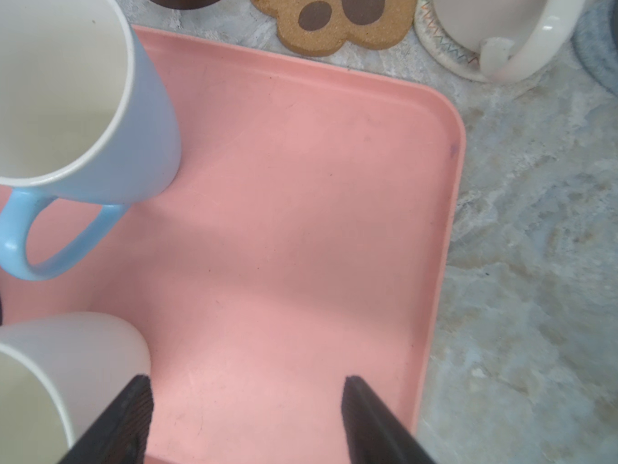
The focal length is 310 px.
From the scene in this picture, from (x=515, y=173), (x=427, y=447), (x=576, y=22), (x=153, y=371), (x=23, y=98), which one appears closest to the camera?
(x=23, y=98)

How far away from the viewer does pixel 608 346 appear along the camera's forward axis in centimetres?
23.5

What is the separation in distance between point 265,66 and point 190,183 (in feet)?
0.313

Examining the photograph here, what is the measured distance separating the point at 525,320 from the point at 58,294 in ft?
1.029

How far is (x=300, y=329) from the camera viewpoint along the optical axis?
208mm

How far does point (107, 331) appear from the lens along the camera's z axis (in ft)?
0.486

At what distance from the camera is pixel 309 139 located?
0.218m

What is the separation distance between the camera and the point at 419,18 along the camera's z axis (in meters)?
0.234

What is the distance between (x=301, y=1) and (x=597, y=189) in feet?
0.769

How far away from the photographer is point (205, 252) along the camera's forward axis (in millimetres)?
203

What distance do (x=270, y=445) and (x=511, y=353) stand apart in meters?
0.164

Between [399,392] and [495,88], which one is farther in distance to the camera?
[495,88]

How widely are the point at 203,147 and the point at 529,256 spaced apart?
230mm

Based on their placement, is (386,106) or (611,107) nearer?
(386,106)

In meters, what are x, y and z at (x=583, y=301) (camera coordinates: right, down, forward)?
(0.170, 0.040, 0.235)

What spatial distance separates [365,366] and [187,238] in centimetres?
14.2

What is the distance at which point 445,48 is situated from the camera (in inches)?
9.12

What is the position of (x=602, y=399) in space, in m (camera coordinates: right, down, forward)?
(0.176, 0.095, 0.232)

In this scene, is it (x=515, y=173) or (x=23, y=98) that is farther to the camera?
(x=515, y=173)

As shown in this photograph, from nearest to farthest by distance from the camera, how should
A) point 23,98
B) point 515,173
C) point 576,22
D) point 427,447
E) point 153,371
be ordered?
point 23,98
point 576,22
point 153,371
point 427,447
point 515,173

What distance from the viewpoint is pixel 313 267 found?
0.696 feet

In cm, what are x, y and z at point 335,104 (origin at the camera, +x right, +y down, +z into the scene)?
(1.7, -8.5, 22.2)

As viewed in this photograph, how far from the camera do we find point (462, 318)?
0.737 ft
